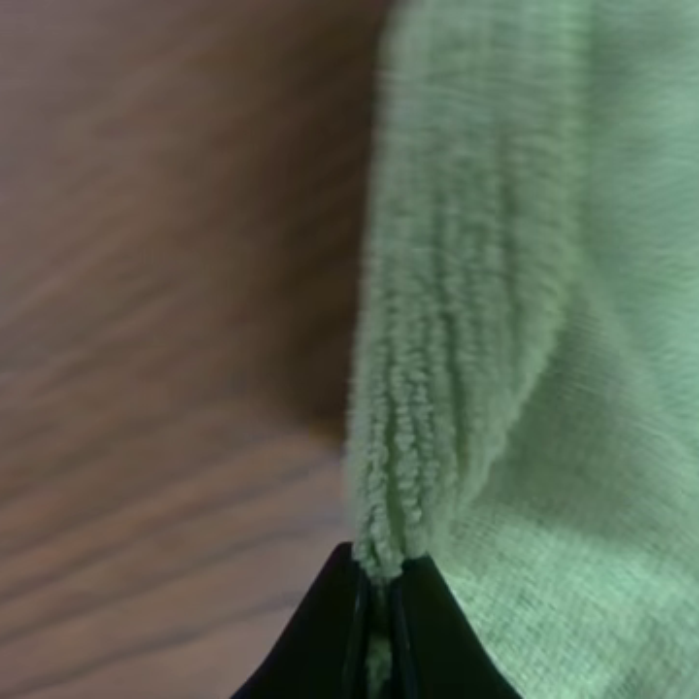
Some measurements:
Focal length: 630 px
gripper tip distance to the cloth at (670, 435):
2.3 in.
